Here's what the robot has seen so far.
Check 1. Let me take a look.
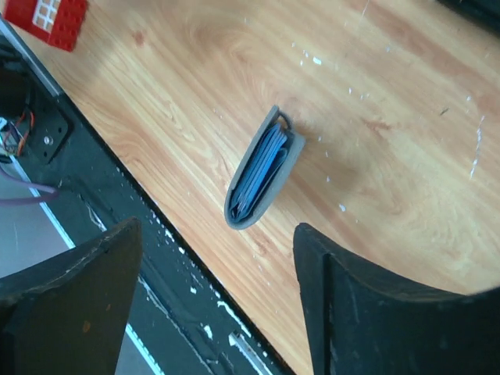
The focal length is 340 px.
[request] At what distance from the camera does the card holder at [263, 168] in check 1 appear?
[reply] 260 millimeters
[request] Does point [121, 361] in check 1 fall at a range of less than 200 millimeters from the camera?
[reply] no
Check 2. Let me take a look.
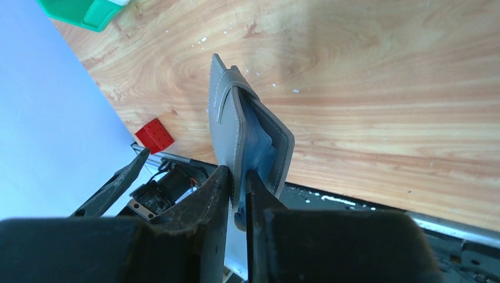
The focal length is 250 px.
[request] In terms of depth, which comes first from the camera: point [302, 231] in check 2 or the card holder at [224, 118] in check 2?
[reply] point [302, 231] in check 2
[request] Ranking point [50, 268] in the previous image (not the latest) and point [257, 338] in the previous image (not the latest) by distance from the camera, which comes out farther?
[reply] point [257, 338] in the previous image (not the latest)
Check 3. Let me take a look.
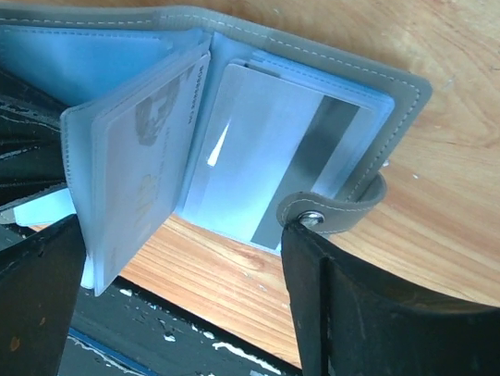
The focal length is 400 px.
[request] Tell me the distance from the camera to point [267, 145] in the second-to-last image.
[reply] 139 millimeters
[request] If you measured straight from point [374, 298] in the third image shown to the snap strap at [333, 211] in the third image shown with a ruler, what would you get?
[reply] 64 millimeters
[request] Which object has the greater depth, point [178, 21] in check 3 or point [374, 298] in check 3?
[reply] point [178, 21] in check 3
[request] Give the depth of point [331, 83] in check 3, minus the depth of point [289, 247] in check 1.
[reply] -169 millimeters
